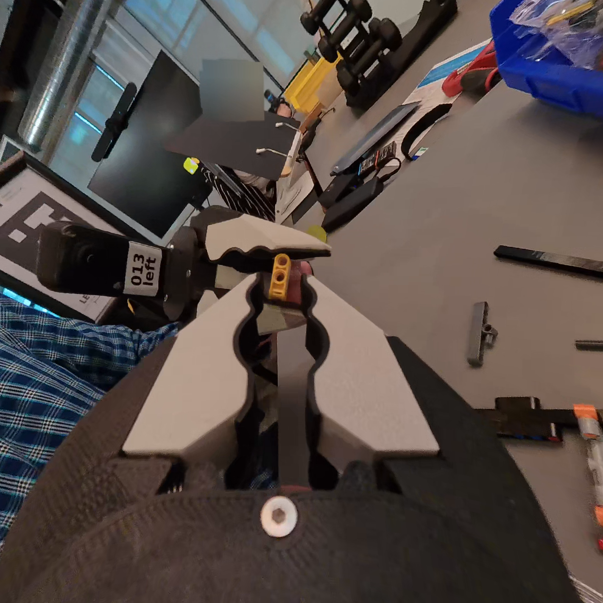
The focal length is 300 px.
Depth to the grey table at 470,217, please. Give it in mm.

332mm

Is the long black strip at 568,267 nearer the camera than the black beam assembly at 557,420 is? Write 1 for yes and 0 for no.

0

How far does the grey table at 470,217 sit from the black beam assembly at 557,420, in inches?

8.7in

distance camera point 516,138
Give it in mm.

352mm

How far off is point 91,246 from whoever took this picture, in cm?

19.0cm

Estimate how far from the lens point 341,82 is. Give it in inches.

35.3in

